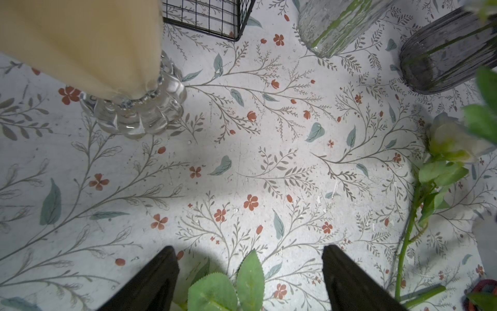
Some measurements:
### Across and up/down, how far is the stem at column 439, row 288 from where the TCP is pointing (cm)?
Right by 27.5cm / down by 18.5cm.

### gripper pushed 4.4cm where it points... still short of the stem at column 439, row 288? Return a boolean.
True

